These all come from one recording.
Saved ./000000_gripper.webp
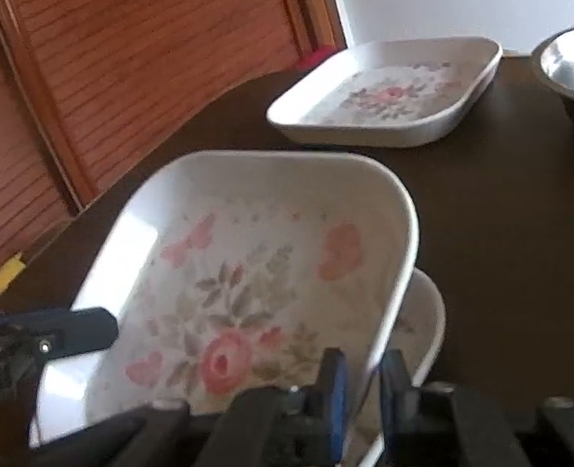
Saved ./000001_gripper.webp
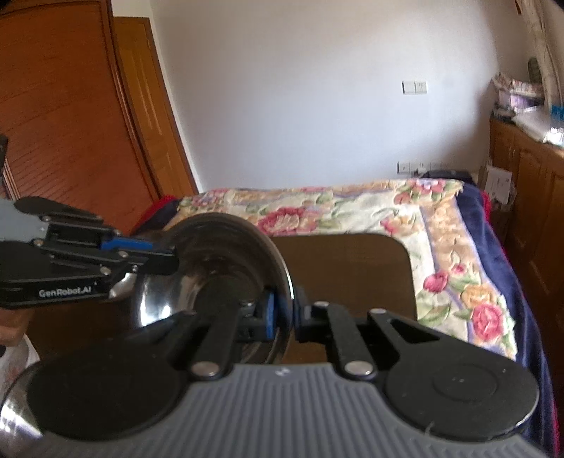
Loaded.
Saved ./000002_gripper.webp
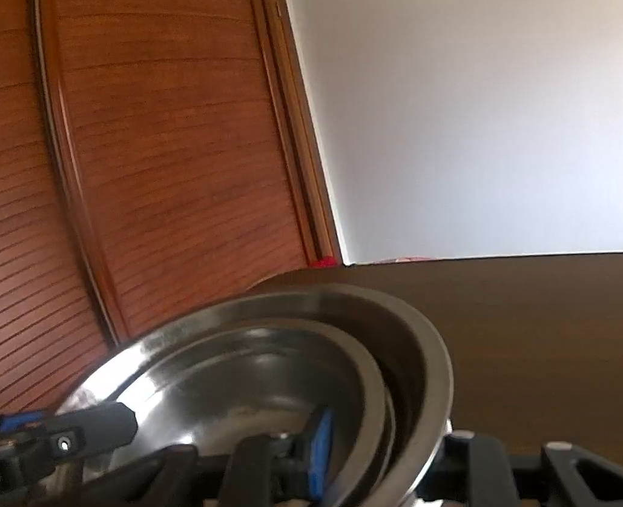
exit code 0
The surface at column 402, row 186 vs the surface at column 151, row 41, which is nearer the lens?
The surface at column 151, row 41
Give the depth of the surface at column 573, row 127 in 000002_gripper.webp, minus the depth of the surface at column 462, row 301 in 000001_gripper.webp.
1051 millimetres
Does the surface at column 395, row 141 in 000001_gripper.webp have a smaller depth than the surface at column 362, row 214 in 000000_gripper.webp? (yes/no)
No
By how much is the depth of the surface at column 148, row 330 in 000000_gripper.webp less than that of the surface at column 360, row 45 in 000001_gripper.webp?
1089 millimetres
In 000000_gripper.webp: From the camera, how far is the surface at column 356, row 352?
136 millimetres
